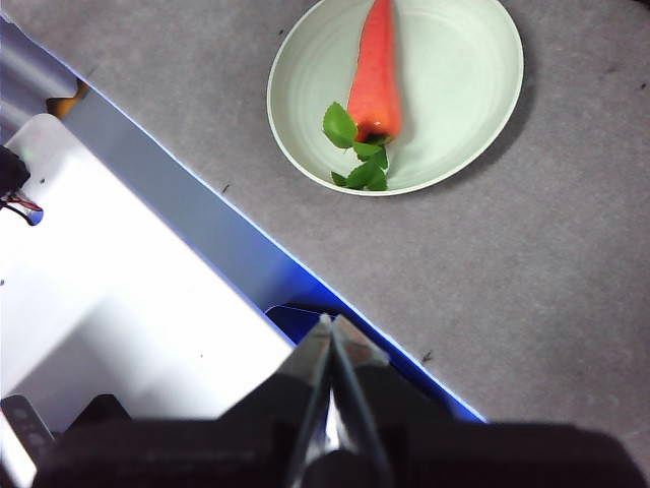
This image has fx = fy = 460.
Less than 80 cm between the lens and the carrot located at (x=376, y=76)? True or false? True.
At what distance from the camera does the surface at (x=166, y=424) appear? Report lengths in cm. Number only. 5.7
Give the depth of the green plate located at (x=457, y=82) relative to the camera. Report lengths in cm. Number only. 36.7
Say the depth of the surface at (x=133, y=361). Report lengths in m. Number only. 0.391
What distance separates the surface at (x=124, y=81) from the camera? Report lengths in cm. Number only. 46.5
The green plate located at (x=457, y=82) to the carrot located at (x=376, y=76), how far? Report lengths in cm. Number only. 6.9
